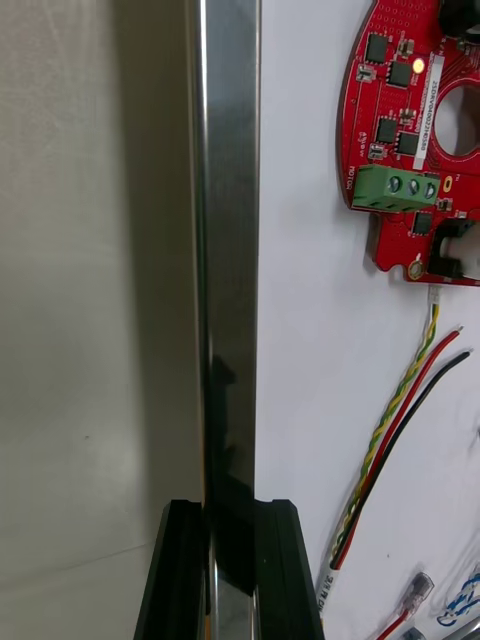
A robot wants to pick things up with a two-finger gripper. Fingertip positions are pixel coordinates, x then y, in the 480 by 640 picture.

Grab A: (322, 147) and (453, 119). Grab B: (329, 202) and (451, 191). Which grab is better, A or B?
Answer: B

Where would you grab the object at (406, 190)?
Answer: [[384, 238], [403, 139]]

